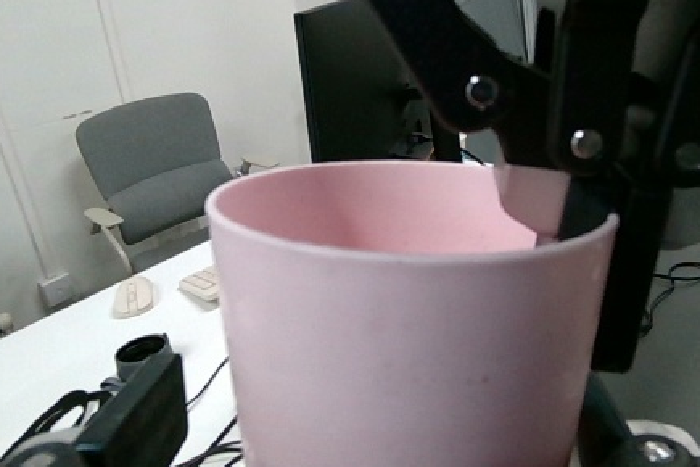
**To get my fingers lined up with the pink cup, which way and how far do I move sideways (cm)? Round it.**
1 cm right

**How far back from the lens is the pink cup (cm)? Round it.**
9 cm

